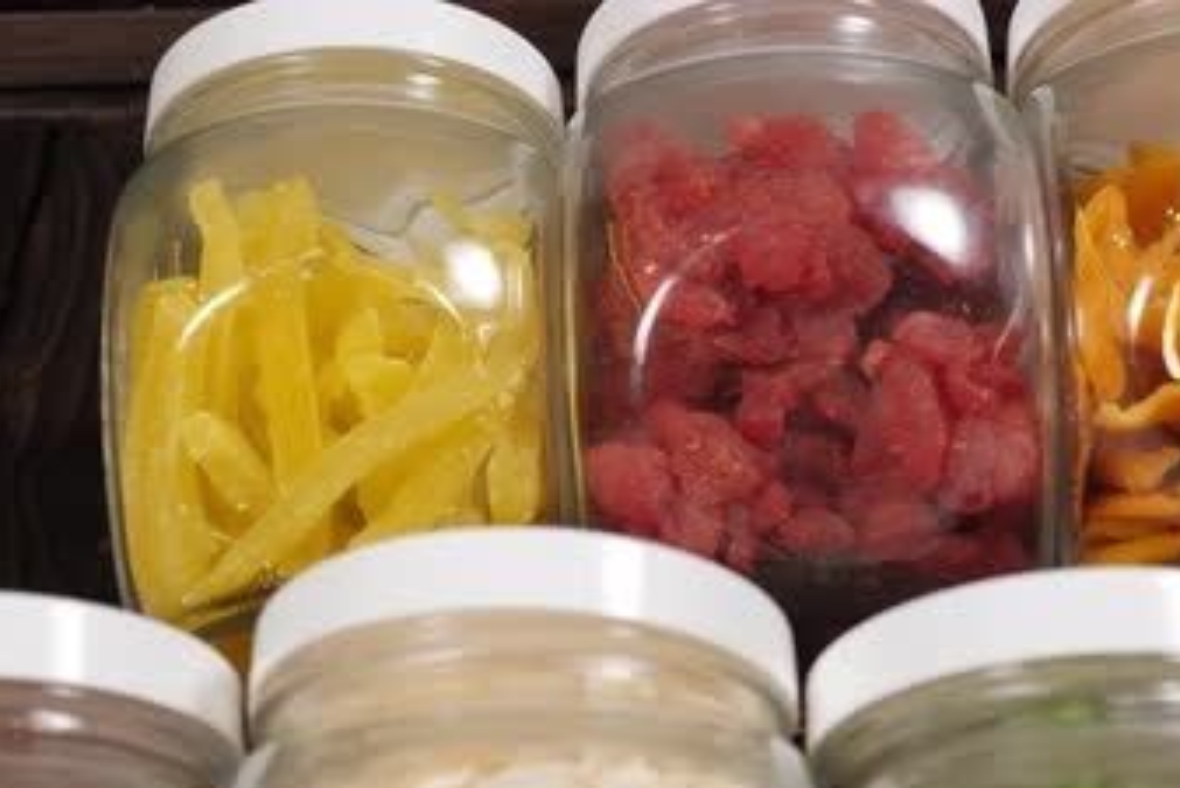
> How long is the white plastic lid at column 526, row 593? Reply in plain English.
Estimated 77 mm.
> how far away is the white plastic lid at column 526, row 593 from the camera in this shot
Reply in plain English.
Roughly 605 mm from the viewpoint.
